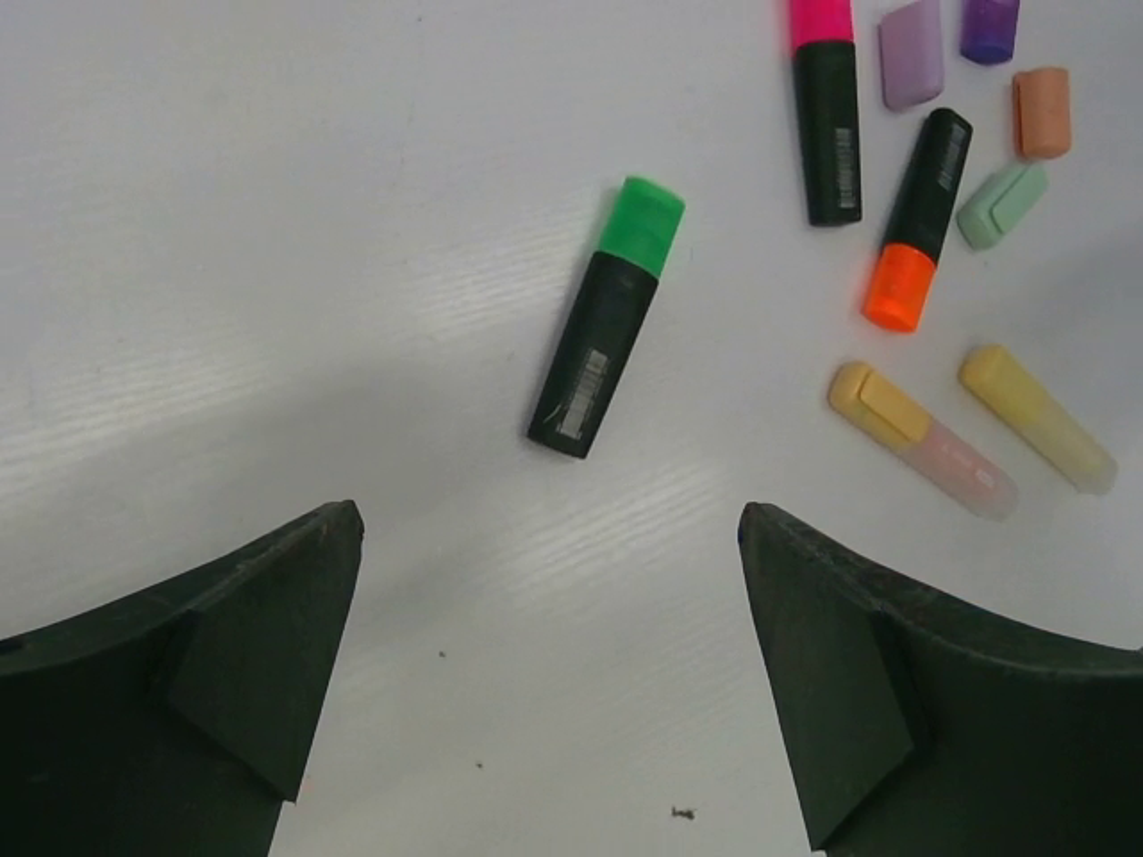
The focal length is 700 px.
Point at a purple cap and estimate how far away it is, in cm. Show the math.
Pixel: (990, 49)
Endpoints: (962, 28), (1016, 34)
Apparent span = sqrt((1016 - 962)^2 + (34 - 28)^2) = 54 px
True span ≈ 2.5 cm
Distance = focal length * true span / apparent span = 700 * 2.5 / 54 = 32.4 cm
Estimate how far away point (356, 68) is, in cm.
23.1
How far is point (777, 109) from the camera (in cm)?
29.2
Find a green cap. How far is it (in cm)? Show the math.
Pixel: (645, 218)
Endpoints: (628, 262), (659, 187)
Apparent span = sqrt((659 - 628)^2 + (262 - 187)^2) = 81 px
True span ≈ 3.1 cm
Distance = focal length * true span / apparent span = 700 * 3.1 / 81 = 26.8 cm
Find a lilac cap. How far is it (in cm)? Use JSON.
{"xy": [911, 40], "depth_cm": 29.8}
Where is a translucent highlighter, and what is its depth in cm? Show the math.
Pixel: (863, 393)
Endpoints: (908, 463), (938, 423)
Apparent span = sqrt((938 - 908)^2 + (463 - 423)^2) = 50 px
True span ≈ 2.2 cm
Distance = focal length * true span / apparent span = 700 * 2.2 / 50 = 30.8 cm
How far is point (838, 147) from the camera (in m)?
0.288
